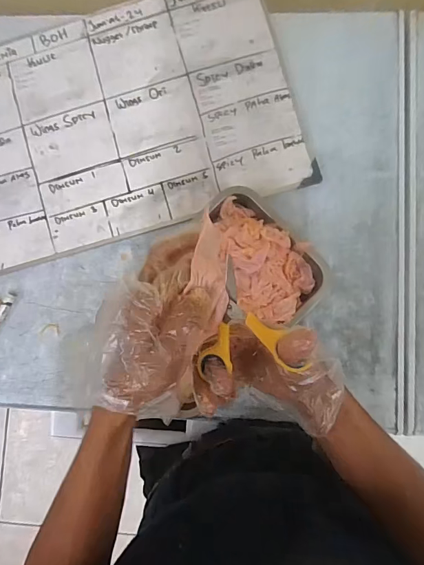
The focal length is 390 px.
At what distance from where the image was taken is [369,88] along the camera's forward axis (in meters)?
0.647

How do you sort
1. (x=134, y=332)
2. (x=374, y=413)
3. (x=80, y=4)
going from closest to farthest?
(x=134, y=332) → (x=374, y=413) → (x=80, y=4)

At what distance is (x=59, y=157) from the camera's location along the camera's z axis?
641 mm

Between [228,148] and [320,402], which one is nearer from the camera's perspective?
[320,402]

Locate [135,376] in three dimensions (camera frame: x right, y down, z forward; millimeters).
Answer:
(-59, 73, 294)

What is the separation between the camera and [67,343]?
24.10 inches

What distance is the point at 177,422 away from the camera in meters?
0.631

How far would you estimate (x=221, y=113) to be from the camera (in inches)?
25.19

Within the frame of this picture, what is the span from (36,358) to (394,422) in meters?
0.557

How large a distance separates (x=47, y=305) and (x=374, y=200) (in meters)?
0.543

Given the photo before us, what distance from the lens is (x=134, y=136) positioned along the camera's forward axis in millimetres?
640

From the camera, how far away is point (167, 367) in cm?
29.0

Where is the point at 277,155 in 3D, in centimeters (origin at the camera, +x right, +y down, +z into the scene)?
(10.1, -19.9, 62.6)

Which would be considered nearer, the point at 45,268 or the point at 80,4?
the point at 45,268

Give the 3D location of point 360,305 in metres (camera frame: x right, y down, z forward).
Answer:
(0.224, 0.035, 0.598)

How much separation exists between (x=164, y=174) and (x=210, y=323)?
380 mm

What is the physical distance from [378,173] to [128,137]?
0.402 m

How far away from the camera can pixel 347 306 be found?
60.1 cm

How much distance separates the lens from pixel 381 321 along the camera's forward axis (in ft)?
1.960

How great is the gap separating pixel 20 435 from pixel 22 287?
3.661 ft

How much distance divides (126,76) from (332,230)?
422mm

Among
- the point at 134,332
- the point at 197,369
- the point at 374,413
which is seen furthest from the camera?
the point at 374,413
